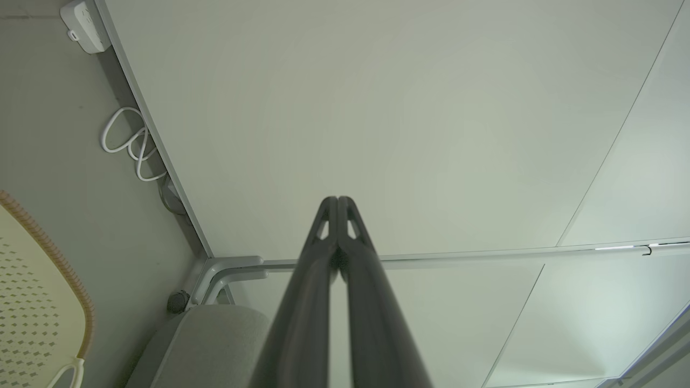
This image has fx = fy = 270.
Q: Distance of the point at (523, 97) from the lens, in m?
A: Depth: 0.605 m.
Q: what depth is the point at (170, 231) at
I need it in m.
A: It's about 0.788 m away.
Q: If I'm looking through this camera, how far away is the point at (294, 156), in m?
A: Maybe 0.681 m.
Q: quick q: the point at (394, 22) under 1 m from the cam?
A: Yep.
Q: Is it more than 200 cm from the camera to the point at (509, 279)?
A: Nope.
